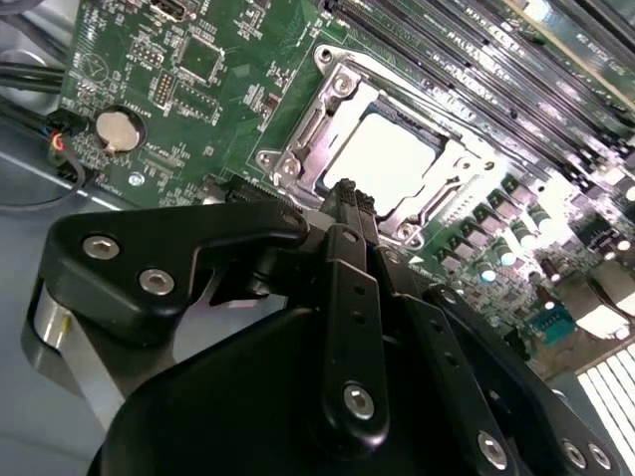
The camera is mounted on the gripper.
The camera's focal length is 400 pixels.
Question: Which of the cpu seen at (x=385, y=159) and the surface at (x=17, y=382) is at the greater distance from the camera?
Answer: the cpu seen at (x=385, y=159)

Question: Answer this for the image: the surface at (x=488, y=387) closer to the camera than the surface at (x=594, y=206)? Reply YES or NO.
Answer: YES.

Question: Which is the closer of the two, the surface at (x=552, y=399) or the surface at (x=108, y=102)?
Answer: The surface at (x=552, y=399) is nearer.

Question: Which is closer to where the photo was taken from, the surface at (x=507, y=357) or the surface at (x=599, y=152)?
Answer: Should be the surface at (x=507, y=357).

